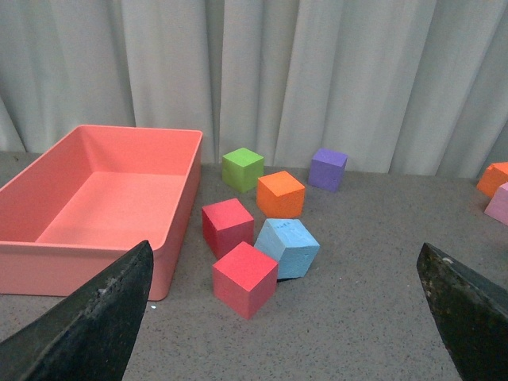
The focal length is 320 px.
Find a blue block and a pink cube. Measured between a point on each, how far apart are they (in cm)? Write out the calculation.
Blue block: at (284, 240), depth ≈ 41.6 cm
Pink cube: at (244, 274), depth ≈ 37.8 cm
Offset in the image plane ≈ 6.3 cm
Depth offset = 41.6 - 37.8 = 3.8 cm
Total distance = sqrt(offset in the image plane^2 + depth offset^2) = sqrt(6.3^2 + 3.8^2) = 7.4 cm
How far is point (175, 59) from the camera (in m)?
0.599
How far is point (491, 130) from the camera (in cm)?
67.1
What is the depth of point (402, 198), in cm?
65.0
